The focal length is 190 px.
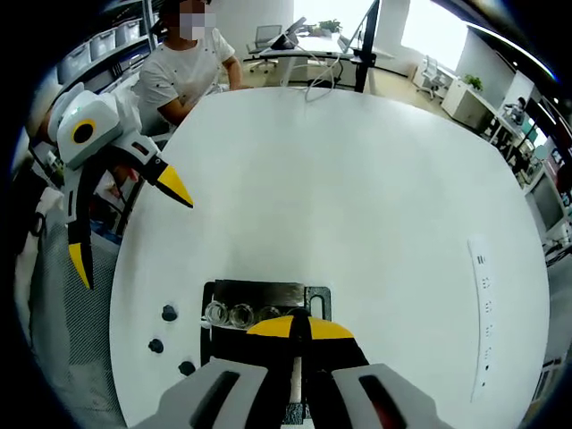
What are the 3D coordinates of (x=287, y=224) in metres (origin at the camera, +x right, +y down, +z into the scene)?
(-0.009, -0.003, 0.230)

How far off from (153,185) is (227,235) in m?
0.11

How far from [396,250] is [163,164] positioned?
0.937 ft

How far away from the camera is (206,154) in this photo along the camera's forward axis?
0.29 meters

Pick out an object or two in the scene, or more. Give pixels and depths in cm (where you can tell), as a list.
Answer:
- white strip [485, 314]
- black vise [258, 290]: 15.3 cm

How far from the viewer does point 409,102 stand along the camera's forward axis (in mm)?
1999

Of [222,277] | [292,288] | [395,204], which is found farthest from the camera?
[395,204]

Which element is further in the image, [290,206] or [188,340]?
[290,206]

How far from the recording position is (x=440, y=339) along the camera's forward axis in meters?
0.16

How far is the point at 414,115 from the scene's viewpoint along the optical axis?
0.39 meters

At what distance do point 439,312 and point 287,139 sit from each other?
13.96 inches

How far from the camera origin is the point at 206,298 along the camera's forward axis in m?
0.18

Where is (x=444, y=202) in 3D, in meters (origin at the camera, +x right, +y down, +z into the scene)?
(0.261, -0.043, 0.253)

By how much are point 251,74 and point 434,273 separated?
3.44 m

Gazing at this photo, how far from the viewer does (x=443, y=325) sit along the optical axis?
0.17 m

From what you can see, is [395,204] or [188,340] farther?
[395,204]

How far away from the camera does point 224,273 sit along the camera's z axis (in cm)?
20.1

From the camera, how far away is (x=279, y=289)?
155mm
